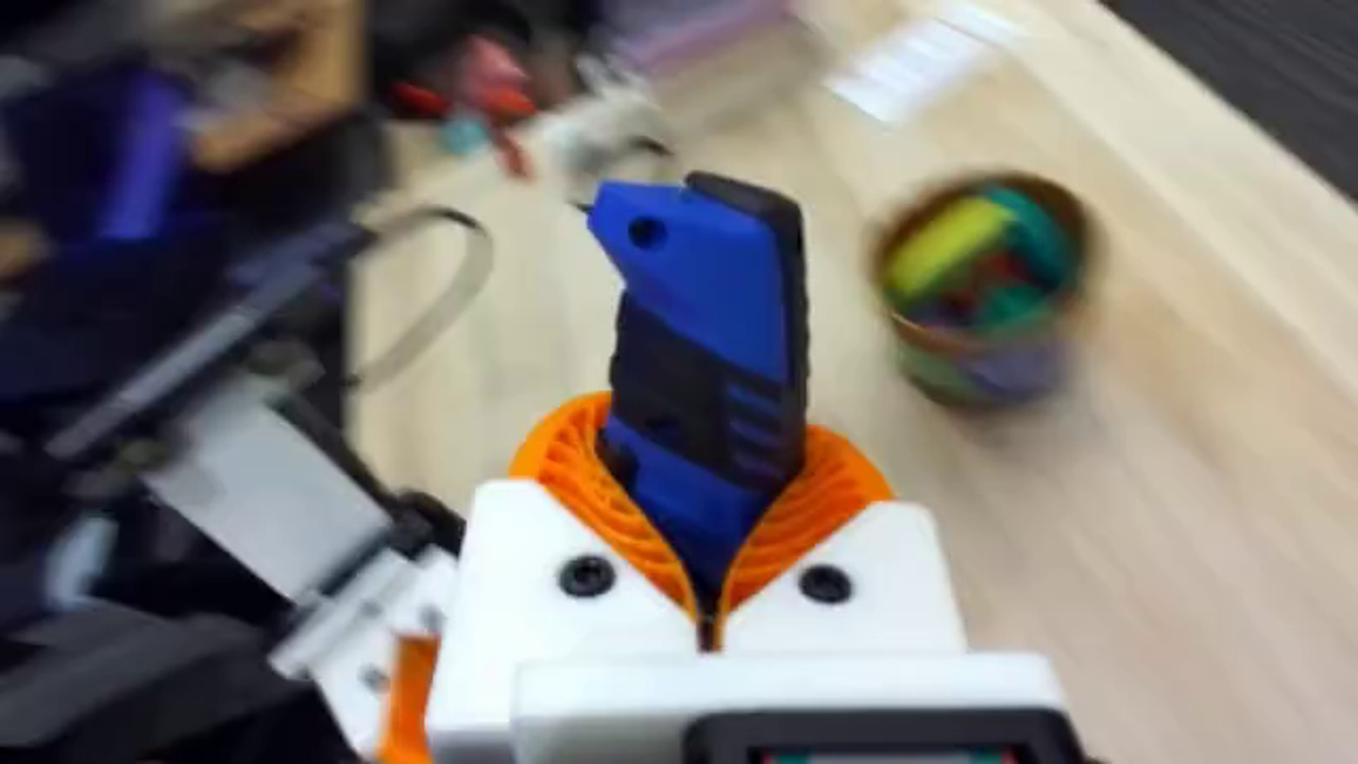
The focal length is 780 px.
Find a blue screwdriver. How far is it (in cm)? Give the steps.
Location: (701, 363)
Endpoints: (612, 402), (805, 392)
Apparent span = sqrt((805 - 612)**2 + (402 - 392)**2) = 193 px
True span ~ 4.2 cm
Distance from the camera = focal length * true span / apparent span = 780 * 4.2 / 193 = 17.0 cm
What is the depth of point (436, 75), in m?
1.126
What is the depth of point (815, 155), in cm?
71.5
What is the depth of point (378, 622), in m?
0.359
